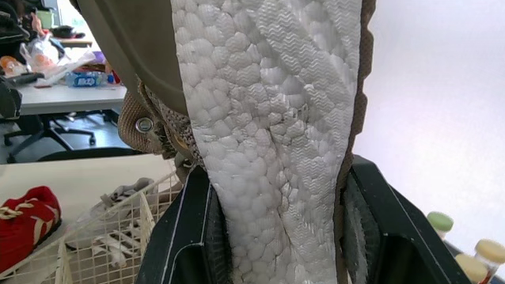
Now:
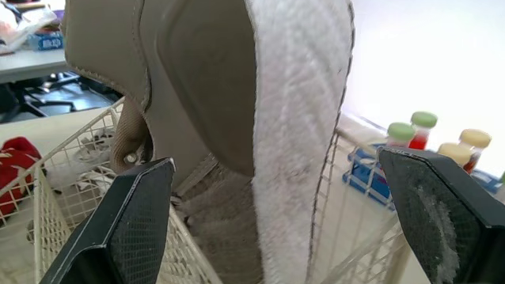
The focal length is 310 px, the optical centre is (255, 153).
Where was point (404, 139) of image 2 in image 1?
hidden
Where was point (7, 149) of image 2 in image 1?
[30, 199]
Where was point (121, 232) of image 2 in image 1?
on the gripper
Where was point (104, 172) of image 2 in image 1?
[120, 238]
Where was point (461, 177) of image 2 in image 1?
on the gripper
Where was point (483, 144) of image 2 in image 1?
[500, 260]
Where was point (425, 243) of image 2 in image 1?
on the gripper
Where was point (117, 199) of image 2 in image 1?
on the gripper
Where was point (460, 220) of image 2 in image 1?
on the gripper
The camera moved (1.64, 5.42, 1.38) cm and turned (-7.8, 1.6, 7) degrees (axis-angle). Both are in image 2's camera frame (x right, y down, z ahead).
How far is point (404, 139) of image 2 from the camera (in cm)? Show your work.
In image 1: hidden, so can't triangulate
Depth ≈ 40.0 cm
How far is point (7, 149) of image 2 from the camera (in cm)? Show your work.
In image 1: (30, 199)
Lens distortion: too large to triangulate
Depth ≈ 43.8 cm
